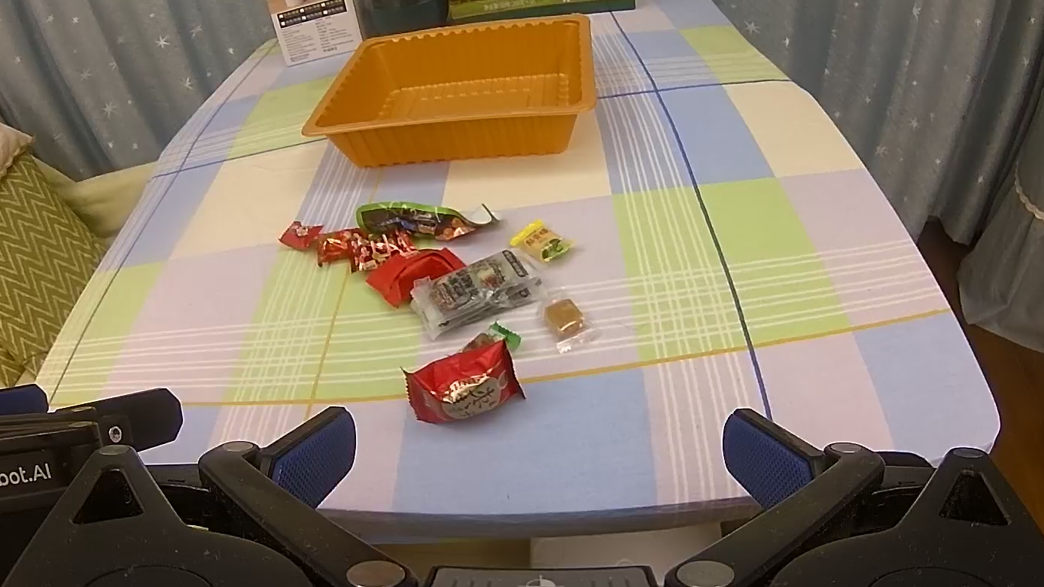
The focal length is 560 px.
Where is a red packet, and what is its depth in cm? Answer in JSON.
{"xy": [466, 381], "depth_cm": 30.6}
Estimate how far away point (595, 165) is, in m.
0.501
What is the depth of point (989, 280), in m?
1.117
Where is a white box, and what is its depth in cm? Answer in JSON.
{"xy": [311, 2], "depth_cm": 72.1}
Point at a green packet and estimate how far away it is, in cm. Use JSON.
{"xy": [421, 218], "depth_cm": 43.7}
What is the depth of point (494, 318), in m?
0.389
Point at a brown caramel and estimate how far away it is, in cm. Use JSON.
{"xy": [565, 318], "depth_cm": 36.7}
